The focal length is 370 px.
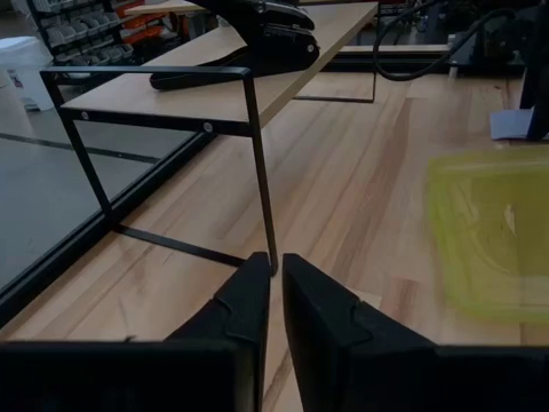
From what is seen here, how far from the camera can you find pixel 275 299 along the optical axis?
0.318 meters

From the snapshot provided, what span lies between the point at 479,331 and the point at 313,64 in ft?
0.830

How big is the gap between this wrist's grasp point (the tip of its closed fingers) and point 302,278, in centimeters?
2.4

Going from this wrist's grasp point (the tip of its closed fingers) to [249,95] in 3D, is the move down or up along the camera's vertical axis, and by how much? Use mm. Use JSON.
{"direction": "up", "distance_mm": 91}

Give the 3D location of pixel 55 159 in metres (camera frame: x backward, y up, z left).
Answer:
(-2.160, 0.283, 1.338)

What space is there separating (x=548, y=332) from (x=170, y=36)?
371.6 centimetres

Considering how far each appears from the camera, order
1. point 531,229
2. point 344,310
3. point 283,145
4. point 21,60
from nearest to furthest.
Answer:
point 344,310, point 531,229, point 283,145, point 21,60

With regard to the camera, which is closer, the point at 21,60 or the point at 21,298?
the point at 21,298

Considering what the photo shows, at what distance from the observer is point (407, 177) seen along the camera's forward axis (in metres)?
0.444

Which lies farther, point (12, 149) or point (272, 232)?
point (12, 149)

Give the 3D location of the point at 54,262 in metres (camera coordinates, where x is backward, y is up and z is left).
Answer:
(-0.366, -0.059, 0.228)

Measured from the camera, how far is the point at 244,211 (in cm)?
42.4

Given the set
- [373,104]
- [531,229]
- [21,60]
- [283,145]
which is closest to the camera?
[531,229]

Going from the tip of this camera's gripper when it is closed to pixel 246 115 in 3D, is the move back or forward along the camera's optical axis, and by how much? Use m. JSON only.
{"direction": "forward", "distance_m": 0.144}

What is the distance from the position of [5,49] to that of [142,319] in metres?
3.077

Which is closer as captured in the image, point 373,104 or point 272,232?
point 272,232

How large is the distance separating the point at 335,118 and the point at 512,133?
23.4 cm

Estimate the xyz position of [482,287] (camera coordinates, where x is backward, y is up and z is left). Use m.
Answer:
(-0.311, -0.066, -0.168)

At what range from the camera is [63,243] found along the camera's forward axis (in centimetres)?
38.8

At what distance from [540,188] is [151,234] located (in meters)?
0.414

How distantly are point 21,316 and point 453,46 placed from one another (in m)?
0.750

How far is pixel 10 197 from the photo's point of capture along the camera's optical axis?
6.103ft

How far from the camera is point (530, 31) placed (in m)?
0.421

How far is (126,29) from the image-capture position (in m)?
3.132

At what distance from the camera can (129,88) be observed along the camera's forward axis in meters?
0.332

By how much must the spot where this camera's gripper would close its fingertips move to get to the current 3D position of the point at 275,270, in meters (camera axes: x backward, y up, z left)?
(-0.230, -0.039, 0.002)

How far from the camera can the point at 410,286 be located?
319 millimetres
